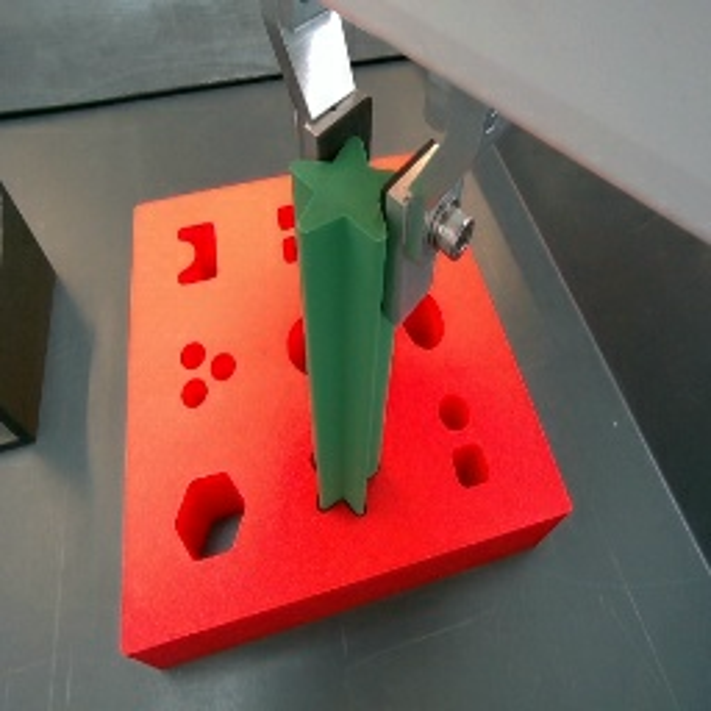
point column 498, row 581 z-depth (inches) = 10.1
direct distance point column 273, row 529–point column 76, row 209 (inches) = 12.0
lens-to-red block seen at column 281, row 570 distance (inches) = 8.3
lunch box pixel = not in this picture
